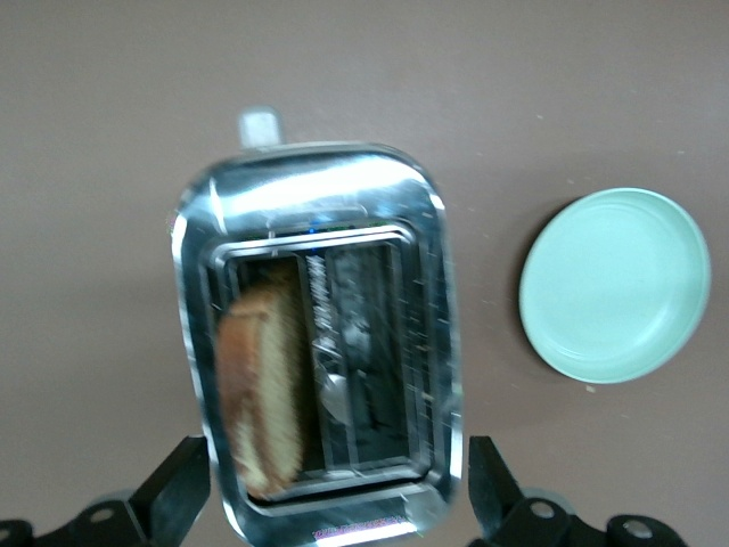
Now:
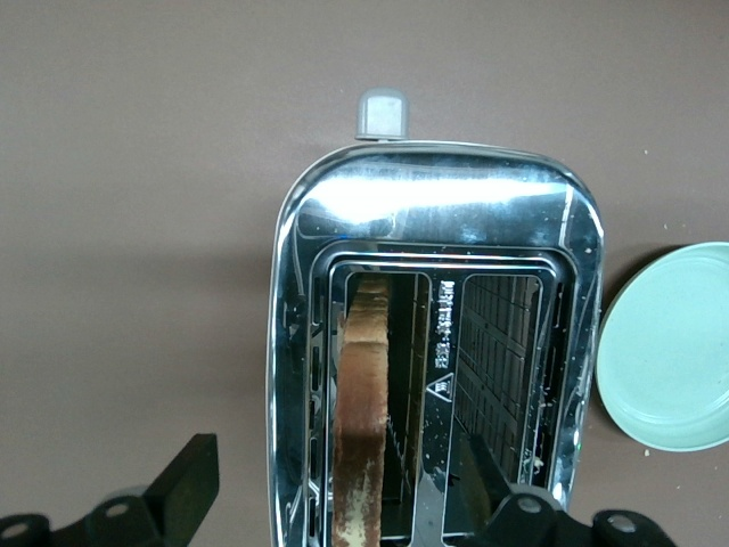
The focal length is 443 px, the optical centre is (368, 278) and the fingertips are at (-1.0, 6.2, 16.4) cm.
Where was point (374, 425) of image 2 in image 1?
[246, 372]
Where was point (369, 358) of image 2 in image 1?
[243, 324]
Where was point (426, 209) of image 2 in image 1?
[283, 201]
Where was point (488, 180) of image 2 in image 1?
[328, 171]
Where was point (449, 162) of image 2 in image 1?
[295, 162]
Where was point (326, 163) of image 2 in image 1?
[199, 177]
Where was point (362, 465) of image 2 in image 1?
[242, 404]
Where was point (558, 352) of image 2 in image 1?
[421, 302]
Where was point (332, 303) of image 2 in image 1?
[223, 288]
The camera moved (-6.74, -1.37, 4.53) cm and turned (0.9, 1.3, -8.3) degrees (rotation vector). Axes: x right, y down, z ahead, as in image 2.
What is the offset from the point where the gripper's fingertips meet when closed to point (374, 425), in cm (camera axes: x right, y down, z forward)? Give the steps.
Same point in image 1: (246, 372)
Lens distortion: small
With the camera's turn undone = (246, 372) rotated by (-0.9, -1.3, 8.3) degrees = (222, 360)
Parallax in x = 222 - 374 = -152 px
Pixels from centre = 222 - 368 = -146 px
Depth = (focal length * move right - pixels from centre * move ahead) / parallax = (443 * (-6.74) - (-146) * 4.53) / (-152) = (-2985.82 - (-661.38)) / (-152) = -2324.44 / (-152) = 15.3 cm
Right of the camera = (x - centre x) * depth / focal length = (374 - 368) * 15.3 / 443 = 0.2 cm
Down from the camera = (y - centre y) * depth / focal length = (425 - 278) * 15.3 / 443 = 5.1 cm
From the fingertips = (right, down, depth) - fingertips = (0.2, 5.1, 15.3) - (-1.0, 6.2, 16.4) = (1.2, -1.1, -1.1) cm
If I closed now, would that point be between the fingertips? maybe
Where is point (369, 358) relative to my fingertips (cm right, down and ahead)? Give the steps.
Same point in image 1: (243, 324)
Lens distortion: small
With the camera's turn undone = (243, 324) rotated by (-0.9, -1.3, 8.3) degrees = (226, 312)
Parallax in x = 226 - 369 = -143 px
Pixels from centre = 226 - 368 = -142 px
Depth = (focal length * move right - pixels from centre * move ahead) / parallax = (443 * (-6.74) - (-142) * 4.53) / (-143) = (-2985.82 - (-643.26)) / (-143) = -2342.56 / (-143) = 16.4 cm
Right of the camera = (x - centre x) * depth / focal length = (369 - 368) * 16.4 / 443 = 0.0 cm
Down from the camera = (y - centre y) * depth / focal length = (358 - 278) * 16.4 / 443 = 3.0 cm
From the fingertips = (right, down, depth) - fingertips = (0.0, 3.0, 16.4) - (-1.0, 6.2, 16.4) = (1.0, -3.2, 0.0) cm
If I closed now, would that point be between the fingertips? no
